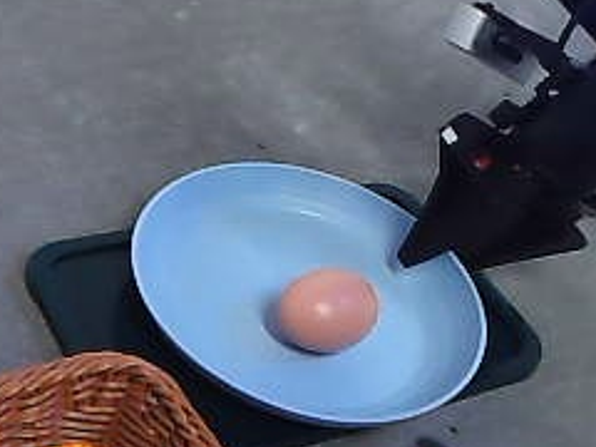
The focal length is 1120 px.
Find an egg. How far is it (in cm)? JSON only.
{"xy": [329, 309], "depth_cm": 61.1}
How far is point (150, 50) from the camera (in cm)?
82.9
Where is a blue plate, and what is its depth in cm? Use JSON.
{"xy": [224, 234], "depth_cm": 68.2}
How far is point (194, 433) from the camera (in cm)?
49.0
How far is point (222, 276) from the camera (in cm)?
65.5
